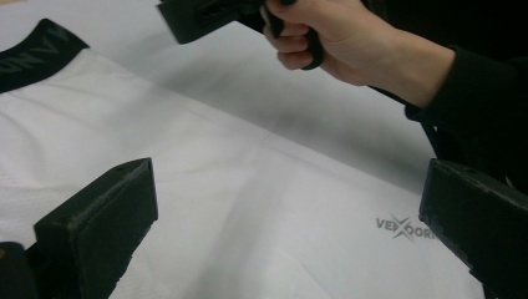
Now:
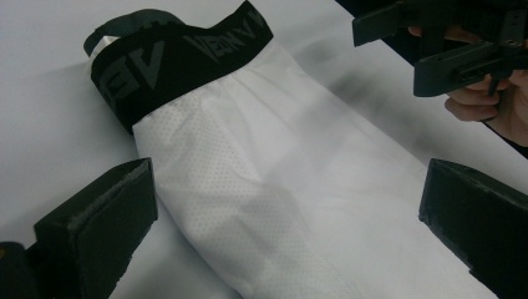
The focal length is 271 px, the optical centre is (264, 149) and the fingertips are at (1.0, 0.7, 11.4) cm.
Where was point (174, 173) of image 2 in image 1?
out of view
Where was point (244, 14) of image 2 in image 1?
[43, 32]
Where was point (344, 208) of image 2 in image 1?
[167, 192]
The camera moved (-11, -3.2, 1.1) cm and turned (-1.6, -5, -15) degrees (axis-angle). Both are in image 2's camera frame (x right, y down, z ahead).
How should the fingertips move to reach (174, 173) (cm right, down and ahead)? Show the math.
Match in image 1: out of view, so can't triangulate
Depth by eye: about 13.1 cm
Right of the camera = (x - centre x) * depth / focal length = (174 - 264) * 13.1 / 271 = -4.4 cm
Down from the camera = (y - centre y) * depth / focal length = (173 - 149) * 13.1 / 271 = 1.2 cm
From the fingertips = (right, down, depth) - fingertips = (-4.4, 1.2, 13.1) - (1.0, 0.7, 11.4) = (-5.4, 0.5, 1.7) cm
If I closed now, would that point be between the fingertips? no
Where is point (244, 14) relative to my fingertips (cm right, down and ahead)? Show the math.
Match in image 1: (43, 32)
Lens distortion: small
Without the rotation = (43, 32) rotated by (1.6, 5, 15) degrees = (113, -18)
Disparity in x = 113 - 244 = -131 px
Pixels from centre = 113 - 264 = -151 px
Depth = (focal length * move right - pixels from centre * move ahead) / disparity = (271 * (-11) - (-151) * 1.1) / (-131) = (-2981 - (-166.1)) / (-131) = -2814.9 / (-131) = 21.5 cm
Right of the camera = (x - centre x) * depth / focal length = (244 - 264) * 21.5 / 271 = -1.6 cm
Down from the camera = (y - centre y) * depth / focal length = (14 - 149) * 21.5 / 271 = -10.7 cm
From the fingertips = (right, down, depth) - fingertips = (-1.6, -10.7, 21.5) - (1.0, 0.7, 11.4) = (-2.6, -11.4, 10.1) cm
If I closed now, would that point be between the fingertips? no
